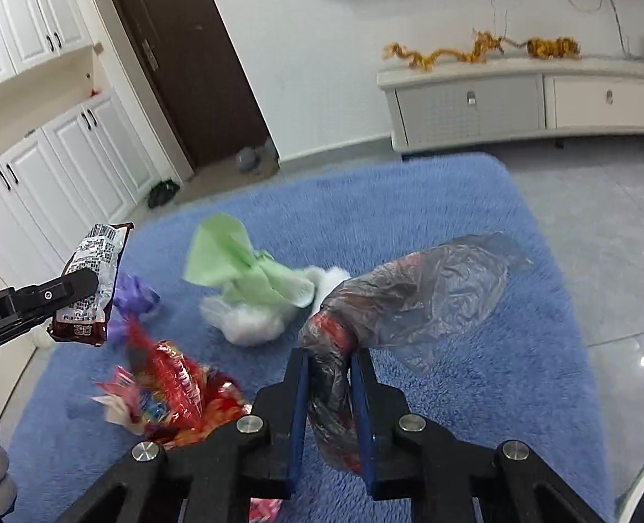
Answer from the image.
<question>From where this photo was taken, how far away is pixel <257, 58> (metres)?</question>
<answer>1.367 m.</answer>
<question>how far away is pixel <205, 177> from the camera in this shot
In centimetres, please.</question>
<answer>227.7 cm.</answer>
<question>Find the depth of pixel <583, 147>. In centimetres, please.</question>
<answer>115.2 cm.</answer>
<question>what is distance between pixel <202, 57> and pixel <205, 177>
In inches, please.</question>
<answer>34.4 in.</answer>
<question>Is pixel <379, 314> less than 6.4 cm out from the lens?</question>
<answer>No.</answer>
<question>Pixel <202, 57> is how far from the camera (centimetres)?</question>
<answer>192.3 cm.</answer>
